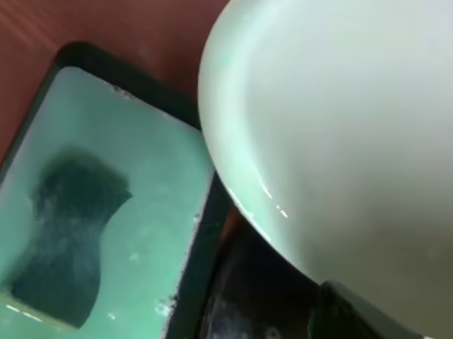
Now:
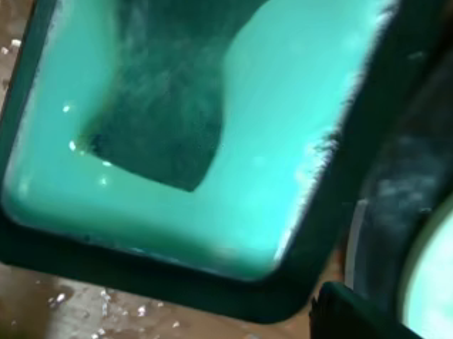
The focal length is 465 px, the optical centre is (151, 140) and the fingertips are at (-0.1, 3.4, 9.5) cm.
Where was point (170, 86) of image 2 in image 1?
[67, 247]
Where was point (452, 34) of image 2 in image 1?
[230, 243]
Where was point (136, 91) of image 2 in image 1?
[43, 253]
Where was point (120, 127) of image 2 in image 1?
[30, 276]
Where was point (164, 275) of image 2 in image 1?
out of view
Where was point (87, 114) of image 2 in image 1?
[7, 269]
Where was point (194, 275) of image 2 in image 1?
out of view
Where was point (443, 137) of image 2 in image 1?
[247, 303]
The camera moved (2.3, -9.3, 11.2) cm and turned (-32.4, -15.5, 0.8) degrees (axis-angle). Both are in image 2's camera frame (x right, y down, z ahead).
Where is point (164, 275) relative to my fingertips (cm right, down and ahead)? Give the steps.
In image 1: out of view, so can't triangulate
Depth by eye ≈ 27.2 cm
Right of the camera = (x − centre x) × depth / focal length = (164 − 151) × 27.2 / 465 = 0.8 cm
Down from the camera = (y − centre y) × depth / focal length = (275 − 140) × 27.2 / 465 = 7.9 cm
From the fingertips = (right, down, depth) − fingertips = (0.8, 7.9, 27.2) − (-0.1, 3.4, 9.5) = (0.9, 4.5, 17.7) cm
Would closing now pinch that exact spot? no
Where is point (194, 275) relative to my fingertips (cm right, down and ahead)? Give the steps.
In image 1: out of view, so can't triangulate
Depth by eye ≈ 27.9 cm
Right of the camera = (x − centre x) × depth / focal length = (194 − 151) × 27.9 / 465 = 2.6 cm
Down from the camera = (y − centre y) × depth / focal length = (275 − 140) × 27.9 / 465 = 8.1 cm
From the fingertips = (right, down, depth) − fingertips = (2.6, 8.1, 27.9) − (-0.1, 3.4, 9.5) = (2.7, 4.7, 18.4) cm
Would closing now pinch that exact spot? no
